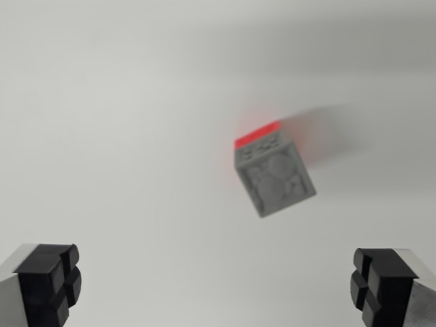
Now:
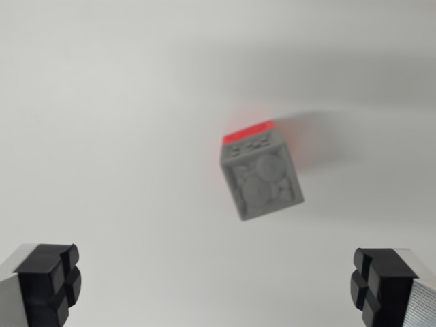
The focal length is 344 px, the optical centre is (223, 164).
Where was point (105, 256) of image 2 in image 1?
[136, 263]
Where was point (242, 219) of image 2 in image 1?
[261, 216]
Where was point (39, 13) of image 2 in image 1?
[55, 46]
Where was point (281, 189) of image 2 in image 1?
[294, 184]
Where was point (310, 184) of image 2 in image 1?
[322, 176]
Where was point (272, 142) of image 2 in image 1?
[281, 143]
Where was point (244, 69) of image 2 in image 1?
[248, 75]
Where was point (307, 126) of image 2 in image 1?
[313, 122]
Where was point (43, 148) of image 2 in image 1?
[70, 169]
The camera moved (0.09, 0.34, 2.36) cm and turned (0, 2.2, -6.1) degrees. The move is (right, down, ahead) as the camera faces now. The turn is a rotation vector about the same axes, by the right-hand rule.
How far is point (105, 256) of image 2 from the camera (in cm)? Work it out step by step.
In image 1: (136, 263)
Lens distortion: small
Corrected for the turn = (136, 263) rotated by (0, -2.2, 6.1) degrees = (112, 253)
Parallax in x = 112 − 105 = 7 px, too small to triangulate
Depth ≈ 42.4 cm
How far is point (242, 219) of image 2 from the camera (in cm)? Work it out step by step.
In image 1: (261, 216)
Lens distortion: small
Corrected for the turn = (261, 216) rotated by (0, -2.2, 6.1) degrees = (242, 219)
Parallax in x = 242 − 242 = 0 px, too small to triangulate
Depth ≈ 28.1 cm
